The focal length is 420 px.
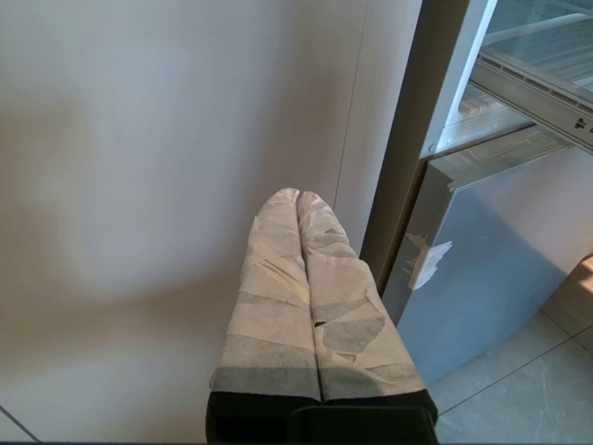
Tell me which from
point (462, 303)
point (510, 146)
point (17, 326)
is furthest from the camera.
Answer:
point (462, 303)

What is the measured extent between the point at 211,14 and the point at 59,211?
20.5 cm

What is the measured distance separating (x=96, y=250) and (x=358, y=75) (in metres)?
0.313

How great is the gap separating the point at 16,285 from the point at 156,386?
31.1cm

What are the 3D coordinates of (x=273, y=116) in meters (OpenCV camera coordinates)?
(-0.023, -0.102, 0.403)

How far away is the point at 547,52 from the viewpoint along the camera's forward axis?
629 mm

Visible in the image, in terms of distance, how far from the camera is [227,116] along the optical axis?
375mm

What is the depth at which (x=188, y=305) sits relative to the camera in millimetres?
521

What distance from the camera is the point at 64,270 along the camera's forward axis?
0.384 m

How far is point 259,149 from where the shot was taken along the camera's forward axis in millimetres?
421

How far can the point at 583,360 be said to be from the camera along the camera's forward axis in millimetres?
1268

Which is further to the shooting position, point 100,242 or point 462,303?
point 462,303

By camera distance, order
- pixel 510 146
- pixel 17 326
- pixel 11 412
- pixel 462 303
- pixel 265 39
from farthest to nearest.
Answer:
1. pixel 462 303
2. pixel 510 146
3. pixel 11 412
4. pixel 17 326
5. pixel 265 39

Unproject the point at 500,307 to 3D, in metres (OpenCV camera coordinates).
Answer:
(0.449, 0.188, 0.962)

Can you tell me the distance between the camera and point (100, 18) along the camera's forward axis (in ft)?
0.890

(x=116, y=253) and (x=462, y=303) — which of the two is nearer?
(x=116, y=253)

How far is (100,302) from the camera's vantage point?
17.17 inches

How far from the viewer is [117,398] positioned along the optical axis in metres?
0.572

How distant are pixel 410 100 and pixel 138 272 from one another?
14.63 inches

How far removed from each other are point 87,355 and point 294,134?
35.8 cm

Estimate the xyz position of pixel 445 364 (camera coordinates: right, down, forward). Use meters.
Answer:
(0.371, 0.357, 1.075)

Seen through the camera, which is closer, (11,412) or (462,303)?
(11,412)

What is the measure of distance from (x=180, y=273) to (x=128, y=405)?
0.276 metres
